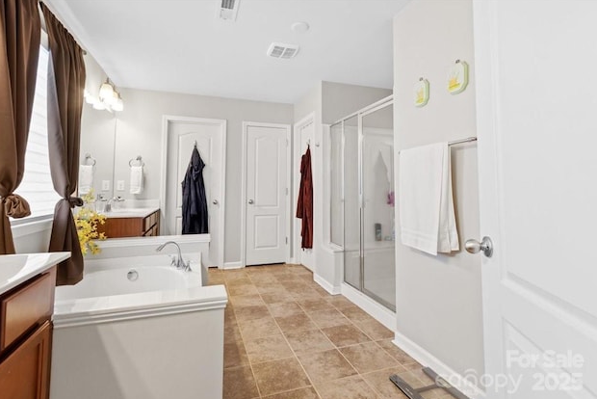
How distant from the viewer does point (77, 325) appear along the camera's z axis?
1.07 m

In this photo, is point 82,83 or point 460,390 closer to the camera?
point 460,390

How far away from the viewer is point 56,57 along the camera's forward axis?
1900 millimetres

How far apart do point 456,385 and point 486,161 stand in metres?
1.36

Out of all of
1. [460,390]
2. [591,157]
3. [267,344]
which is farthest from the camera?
[267,344]

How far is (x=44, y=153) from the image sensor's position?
2016 mm

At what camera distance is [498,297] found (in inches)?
32.6

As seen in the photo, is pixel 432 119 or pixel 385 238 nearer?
pixel 432 119

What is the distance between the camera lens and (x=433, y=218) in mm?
1687

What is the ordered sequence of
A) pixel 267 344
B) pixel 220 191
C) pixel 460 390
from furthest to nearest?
pixel 220 191, pixel 267 344, pixel 460 390

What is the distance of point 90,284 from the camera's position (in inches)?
84.7

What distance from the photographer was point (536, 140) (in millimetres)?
674

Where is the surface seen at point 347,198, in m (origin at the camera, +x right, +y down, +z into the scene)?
(0.54, -0.02, 3.21)

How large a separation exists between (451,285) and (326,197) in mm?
1944

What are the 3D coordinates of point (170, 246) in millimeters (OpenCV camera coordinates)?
(-1093, 401, 2463)

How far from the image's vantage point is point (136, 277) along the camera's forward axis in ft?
7.47

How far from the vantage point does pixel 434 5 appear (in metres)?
1.78

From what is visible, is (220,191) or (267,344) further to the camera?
(220,191)

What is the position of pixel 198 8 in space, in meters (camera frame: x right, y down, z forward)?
(-0.73, -1.40, 2.12)

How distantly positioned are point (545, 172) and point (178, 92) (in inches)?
163

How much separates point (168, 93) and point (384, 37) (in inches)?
112

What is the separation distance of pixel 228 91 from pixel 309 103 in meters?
1.09

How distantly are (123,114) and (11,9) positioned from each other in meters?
2.41
